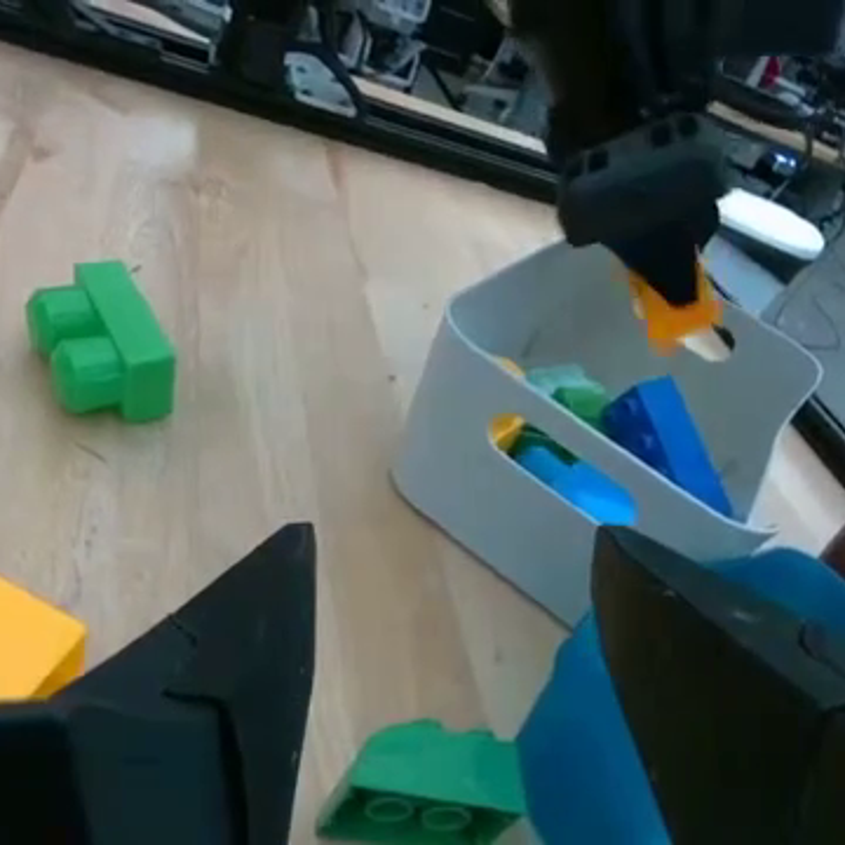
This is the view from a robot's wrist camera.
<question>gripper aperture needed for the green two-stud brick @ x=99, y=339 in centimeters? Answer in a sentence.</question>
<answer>It's about 4.1cm across.</answer>
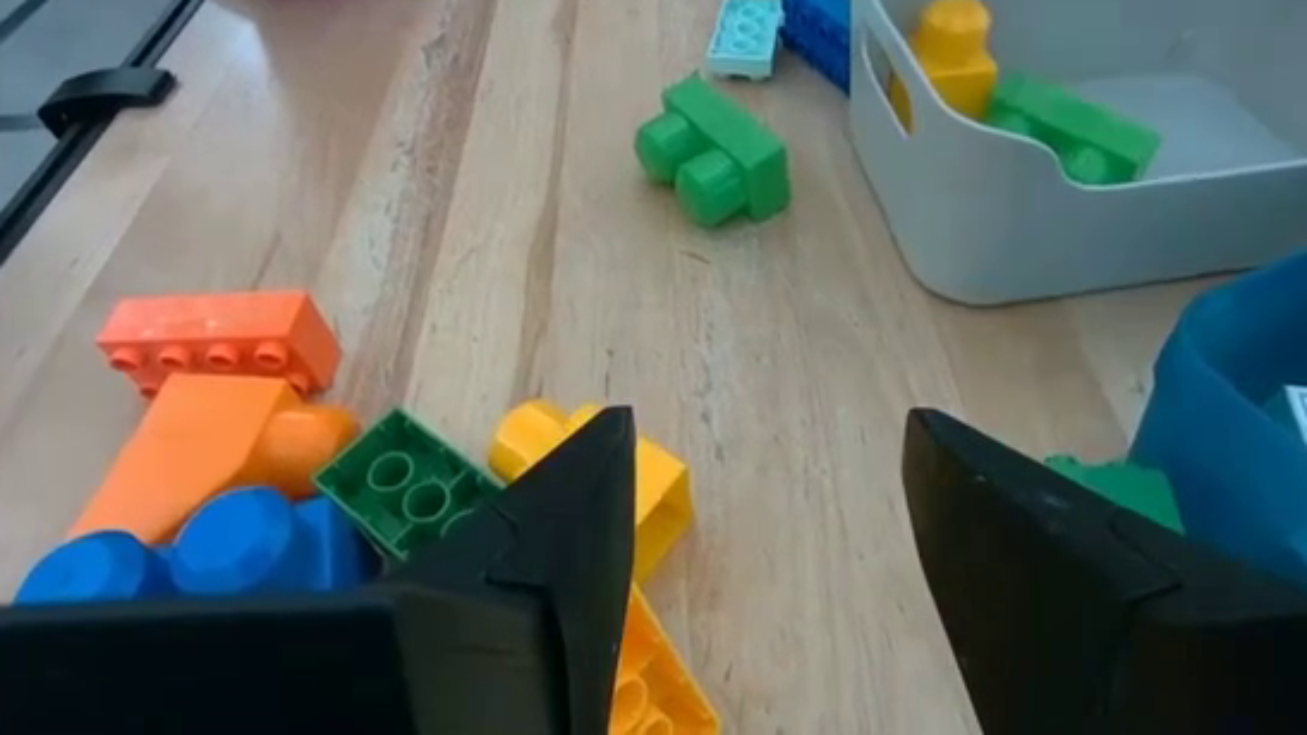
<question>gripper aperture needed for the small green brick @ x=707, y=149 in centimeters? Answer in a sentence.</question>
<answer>It's about 5.9cm across.</answer>
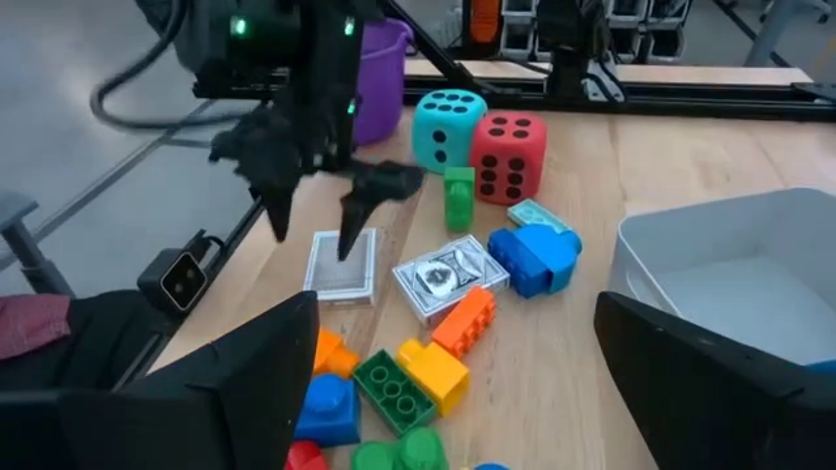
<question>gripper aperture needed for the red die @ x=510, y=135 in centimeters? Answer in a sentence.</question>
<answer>It's about 7.7cm across.</answer>
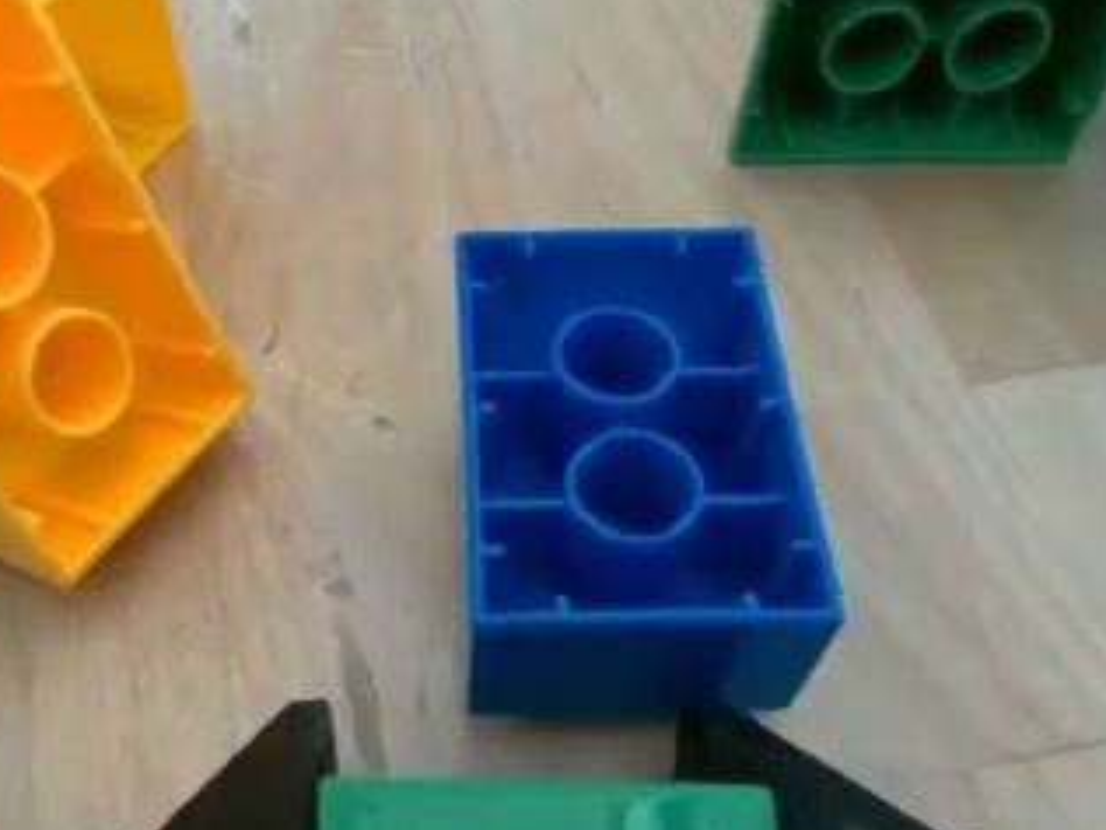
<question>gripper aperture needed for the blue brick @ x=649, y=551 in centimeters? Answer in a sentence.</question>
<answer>It's about 3.2cm across.</answer>
